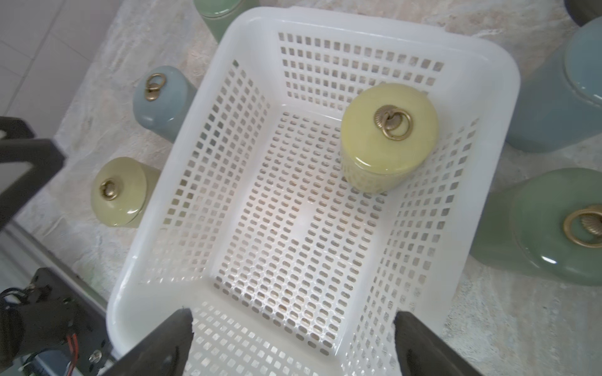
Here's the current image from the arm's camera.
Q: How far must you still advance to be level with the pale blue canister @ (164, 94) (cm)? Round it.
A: Depth-wise, along the approach, the pale blue canister @ (164, 94) lies in front of the fingers by 22 centimeters.
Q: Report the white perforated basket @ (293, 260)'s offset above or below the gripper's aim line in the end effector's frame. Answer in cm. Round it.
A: The TCP, moving up or down in the tool frame to center on the white perforated basket @ (293, 260), needs to go 11 centimeters down.
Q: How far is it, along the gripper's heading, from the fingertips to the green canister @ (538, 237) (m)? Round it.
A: The along-axis distance from the fingertips to the green canister @ (538, 237) works out to 0.06 meters.
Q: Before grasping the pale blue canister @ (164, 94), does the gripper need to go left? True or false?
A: true
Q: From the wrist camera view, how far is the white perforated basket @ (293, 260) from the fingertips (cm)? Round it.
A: Measured from the fingertips, the white perforated basket @ (293, 260) is 19 centimeters away.
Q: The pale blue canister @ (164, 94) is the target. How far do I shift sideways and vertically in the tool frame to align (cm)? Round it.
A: To center the pale blue canister @ (164, 94) on the tool axis, the gripper moves 16 centimeters left and 8 centimeters up.
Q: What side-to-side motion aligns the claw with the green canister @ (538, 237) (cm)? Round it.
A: Measured sideways from the fingers, the position of the green canister @ (538, 237) is 18 centimeters right.
